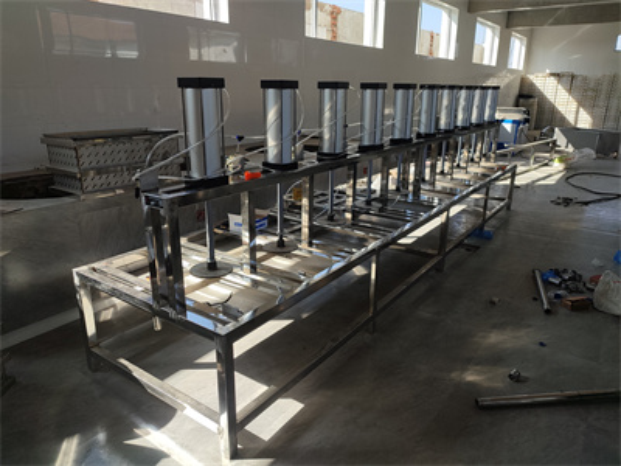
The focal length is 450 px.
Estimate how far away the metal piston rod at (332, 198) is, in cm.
294.8
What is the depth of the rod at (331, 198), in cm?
294.8
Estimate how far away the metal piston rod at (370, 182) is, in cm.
335.7
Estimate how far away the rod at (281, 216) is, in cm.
253.8
